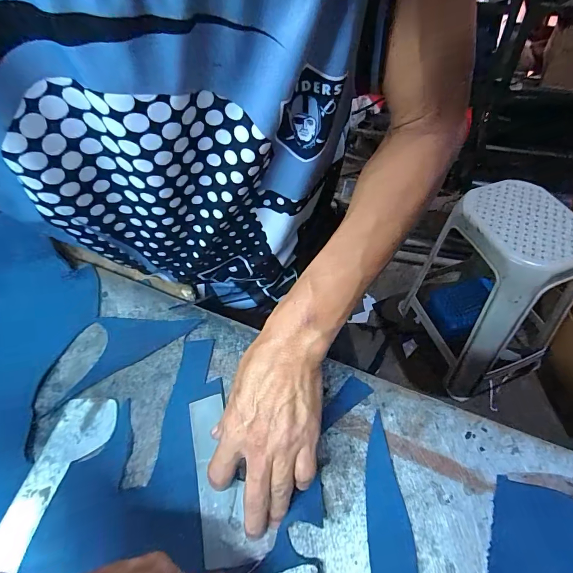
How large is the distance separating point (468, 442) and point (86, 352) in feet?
1.34

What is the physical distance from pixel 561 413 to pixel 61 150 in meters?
1.41

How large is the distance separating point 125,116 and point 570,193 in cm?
134.7

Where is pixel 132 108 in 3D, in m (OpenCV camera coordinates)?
(-0.083, -0.100, 0.202)

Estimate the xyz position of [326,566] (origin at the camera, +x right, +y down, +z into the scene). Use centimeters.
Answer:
(3.6, 22.2, 29.8)

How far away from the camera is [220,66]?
20.6cm

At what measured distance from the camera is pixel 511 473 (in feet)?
0.98

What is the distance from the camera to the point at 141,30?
0.561 ft

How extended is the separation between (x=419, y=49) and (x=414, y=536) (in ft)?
1.24

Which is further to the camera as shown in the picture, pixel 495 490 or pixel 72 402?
pixel 72 402

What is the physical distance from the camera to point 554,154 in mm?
1091

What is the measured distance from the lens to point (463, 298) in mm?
1340

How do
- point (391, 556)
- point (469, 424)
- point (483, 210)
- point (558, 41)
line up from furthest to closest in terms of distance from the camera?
point (558, 41), point (483, 210), point (469, 424), point (391, 556)

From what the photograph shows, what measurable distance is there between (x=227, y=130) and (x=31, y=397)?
1.148 ft

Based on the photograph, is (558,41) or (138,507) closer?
(138,507)

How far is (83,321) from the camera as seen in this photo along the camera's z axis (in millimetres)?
448

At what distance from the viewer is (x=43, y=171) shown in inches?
8.95

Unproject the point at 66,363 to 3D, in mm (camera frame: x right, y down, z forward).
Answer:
(-233, 80, 428)

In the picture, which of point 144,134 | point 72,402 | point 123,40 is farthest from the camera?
point 72,402

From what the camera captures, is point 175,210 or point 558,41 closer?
point 175,210

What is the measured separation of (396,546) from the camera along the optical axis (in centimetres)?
29.4

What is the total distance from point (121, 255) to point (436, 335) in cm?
107.3

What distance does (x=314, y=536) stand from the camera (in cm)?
31.0
